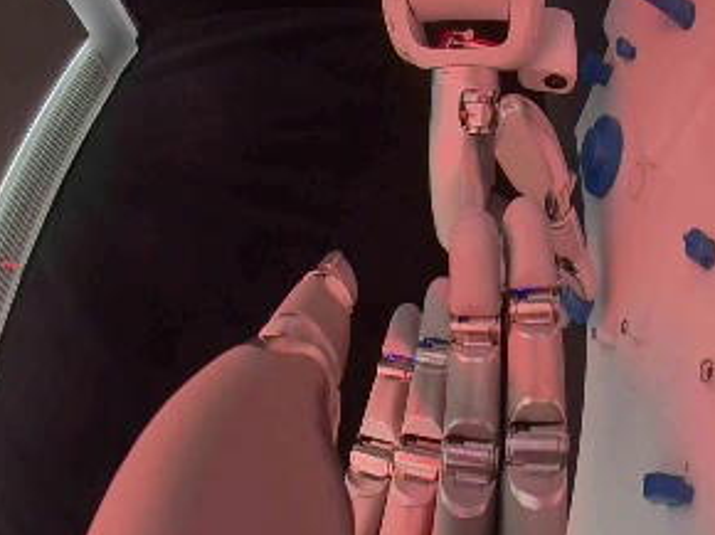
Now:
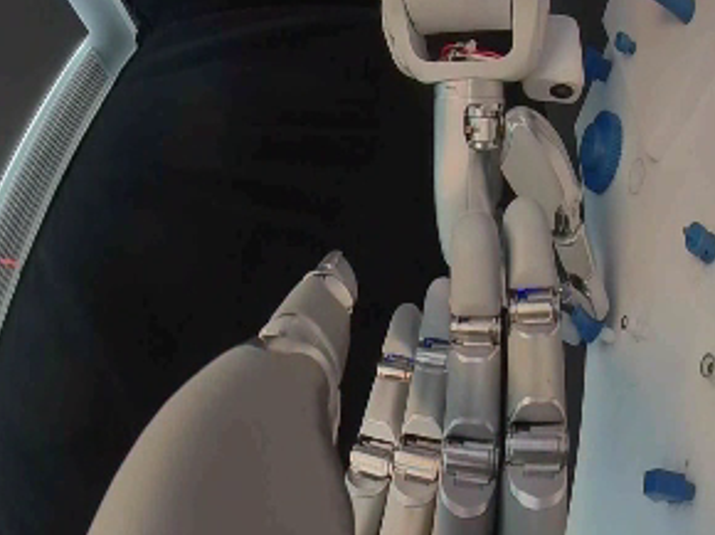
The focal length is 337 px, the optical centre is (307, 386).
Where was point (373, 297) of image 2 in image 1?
[372, 297]
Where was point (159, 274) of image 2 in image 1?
[158, 277]
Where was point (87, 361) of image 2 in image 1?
[87, 363]
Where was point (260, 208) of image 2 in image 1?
[259, 210]
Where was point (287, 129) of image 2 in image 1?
[286, 131]
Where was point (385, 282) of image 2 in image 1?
[384, 283]
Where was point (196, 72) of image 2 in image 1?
[195, 75]
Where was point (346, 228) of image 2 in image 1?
[343, 229]
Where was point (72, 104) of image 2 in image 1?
[72, 107]
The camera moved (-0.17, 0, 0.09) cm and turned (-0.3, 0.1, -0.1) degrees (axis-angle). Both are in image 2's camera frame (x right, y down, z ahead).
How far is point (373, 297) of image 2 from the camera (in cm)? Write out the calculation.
In image 1: (372, 297)
Lens distortion: too large to triangulate
Depth by eye: about 58.6 cm
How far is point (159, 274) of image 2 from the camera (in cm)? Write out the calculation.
In image 1: (158, 277)
Lens distortion: too large to triangulate
Depth by eye: about 70.1 cm
